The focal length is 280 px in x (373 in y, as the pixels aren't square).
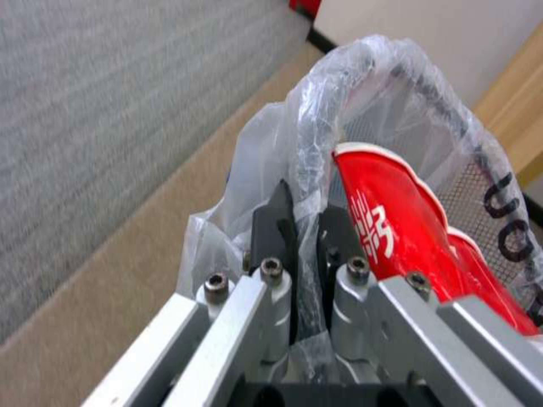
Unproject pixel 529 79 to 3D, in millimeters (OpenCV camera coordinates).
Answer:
(507, -185, 545)

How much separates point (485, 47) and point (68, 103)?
1.184 m

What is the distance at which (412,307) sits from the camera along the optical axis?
0.247 ft

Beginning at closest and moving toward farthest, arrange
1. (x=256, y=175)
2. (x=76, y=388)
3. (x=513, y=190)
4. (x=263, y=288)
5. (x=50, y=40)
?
(x=263, y=288)
(x=256, y=175)
(x=513, y=190)
(x=76, y=388)
(x=50, y=40)

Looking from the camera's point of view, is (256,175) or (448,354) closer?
(448,354)

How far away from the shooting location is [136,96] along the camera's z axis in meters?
0.679

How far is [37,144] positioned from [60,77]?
6.54 inches

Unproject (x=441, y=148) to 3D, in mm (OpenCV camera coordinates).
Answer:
(122, -30, 199)

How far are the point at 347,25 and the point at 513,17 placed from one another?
0.500m

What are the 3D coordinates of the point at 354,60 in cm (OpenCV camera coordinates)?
(4.2, -5.4, 13.8)

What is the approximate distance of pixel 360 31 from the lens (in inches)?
41.01

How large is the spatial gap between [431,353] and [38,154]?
673mm

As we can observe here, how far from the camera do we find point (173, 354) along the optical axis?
0.072 m

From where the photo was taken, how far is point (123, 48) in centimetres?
74.9

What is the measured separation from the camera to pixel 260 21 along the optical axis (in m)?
1.106

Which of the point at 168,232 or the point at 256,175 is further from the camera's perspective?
the point at 168,232

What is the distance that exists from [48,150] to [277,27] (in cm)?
88.2

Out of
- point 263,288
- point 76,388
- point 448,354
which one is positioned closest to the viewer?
point 448,354

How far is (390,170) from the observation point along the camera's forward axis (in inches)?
6.10

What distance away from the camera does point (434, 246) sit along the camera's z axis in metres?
0.141

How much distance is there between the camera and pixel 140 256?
494 millimetres

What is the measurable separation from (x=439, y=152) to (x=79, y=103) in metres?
0.702
